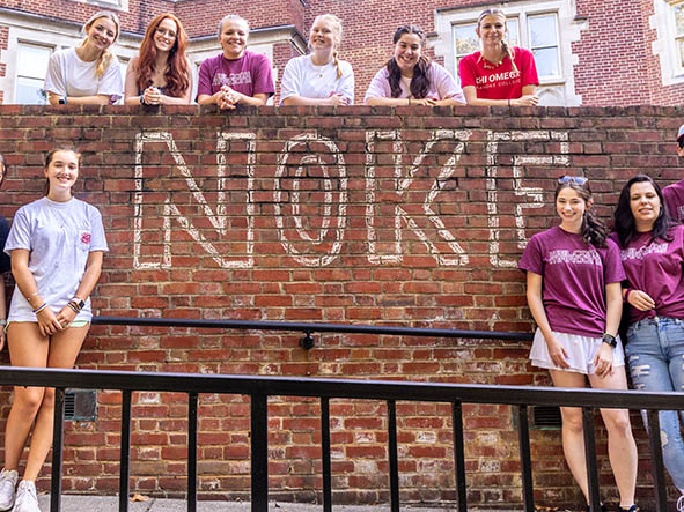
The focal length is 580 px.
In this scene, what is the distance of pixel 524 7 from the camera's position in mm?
13899

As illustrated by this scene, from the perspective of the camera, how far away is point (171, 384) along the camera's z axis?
1651 millimetres

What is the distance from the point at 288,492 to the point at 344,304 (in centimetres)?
122

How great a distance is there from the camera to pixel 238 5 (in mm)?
14155

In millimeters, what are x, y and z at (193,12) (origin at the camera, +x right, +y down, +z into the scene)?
(-3835, -6309, 14551)

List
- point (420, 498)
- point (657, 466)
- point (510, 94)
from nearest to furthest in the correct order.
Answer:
point (657, 466)
point (420, 498)
point (510, 94)

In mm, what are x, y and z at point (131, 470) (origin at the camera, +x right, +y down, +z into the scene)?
(-1325, 1348, 3594)

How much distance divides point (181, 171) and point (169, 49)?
38.4 inches

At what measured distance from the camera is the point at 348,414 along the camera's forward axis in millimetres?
3720

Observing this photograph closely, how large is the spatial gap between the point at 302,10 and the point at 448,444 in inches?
529

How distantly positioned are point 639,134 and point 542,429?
6.88 ft

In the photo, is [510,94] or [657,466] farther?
[510,94]

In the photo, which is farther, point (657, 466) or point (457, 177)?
point (457, 177)

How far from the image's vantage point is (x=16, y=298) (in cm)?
317

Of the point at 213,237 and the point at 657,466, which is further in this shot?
the point at 213,237

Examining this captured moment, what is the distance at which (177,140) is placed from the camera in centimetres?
387

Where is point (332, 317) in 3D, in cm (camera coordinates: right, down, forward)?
(-7, 40, 381)

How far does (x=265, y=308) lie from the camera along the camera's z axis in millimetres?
3782

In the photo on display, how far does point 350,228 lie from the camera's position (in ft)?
12.7

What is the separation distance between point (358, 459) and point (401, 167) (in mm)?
1929

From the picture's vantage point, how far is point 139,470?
140 inches

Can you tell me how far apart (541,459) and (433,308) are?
45.5 inches

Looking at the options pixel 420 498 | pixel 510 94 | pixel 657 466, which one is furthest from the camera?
pixel 510 94
